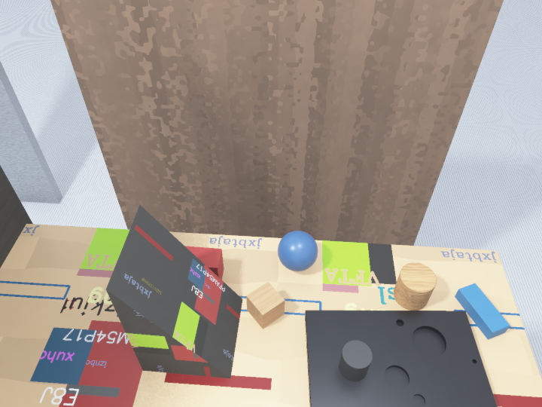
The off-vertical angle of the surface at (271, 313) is 1 deg.
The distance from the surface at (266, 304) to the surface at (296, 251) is 8.4 centimetres.
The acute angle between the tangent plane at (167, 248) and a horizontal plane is 59 deg.
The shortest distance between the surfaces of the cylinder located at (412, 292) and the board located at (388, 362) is 0.7 centimetres.
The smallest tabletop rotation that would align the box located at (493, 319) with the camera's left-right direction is 69 deg.
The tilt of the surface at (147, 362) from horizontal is 90 deg.
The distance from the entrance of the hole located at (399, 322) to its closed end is 0.7 centimetres.
